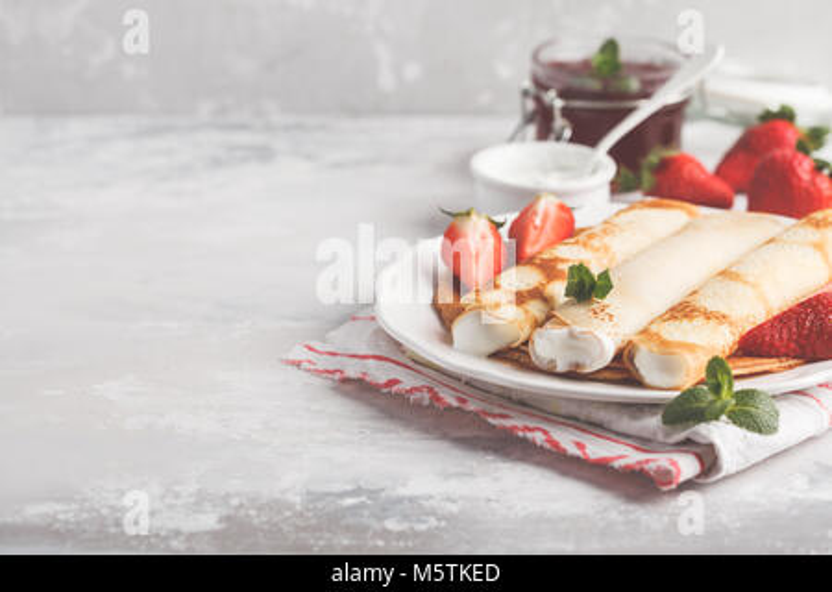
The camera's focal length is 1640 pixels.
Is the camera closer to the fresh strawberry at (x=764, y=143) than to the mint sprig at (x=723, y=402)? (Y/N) N
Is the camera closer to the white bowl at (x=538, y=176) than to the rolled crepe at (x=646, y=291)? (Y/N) N
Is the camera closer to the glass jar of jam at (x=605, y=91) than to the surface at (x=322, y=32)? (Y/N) Y
